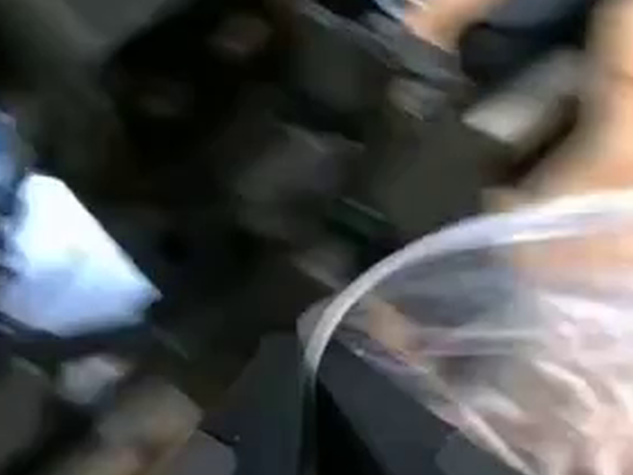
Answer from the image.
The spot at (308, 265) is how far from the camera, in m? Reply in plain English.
Measured from the camera, the spot at (308, 265) is 0.143 m away.
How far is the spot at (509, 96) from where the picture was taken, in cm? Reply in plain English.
The spot at (509, 96) has a depth from the camera of 17.4 cm.
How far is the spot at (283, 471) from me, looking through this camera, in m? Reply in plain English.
Measured from the camera, the spot at (283, 471) is 0.066 m away.
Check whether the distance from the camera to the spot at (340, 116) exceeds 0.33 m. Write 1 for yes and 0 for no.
0
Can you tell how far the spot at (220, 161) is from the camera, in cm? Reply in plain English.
From the lens, the spot at (220, 161) is about 14.8 cm away.
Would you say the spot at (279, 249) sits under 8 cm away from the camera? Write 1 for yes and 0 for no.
0
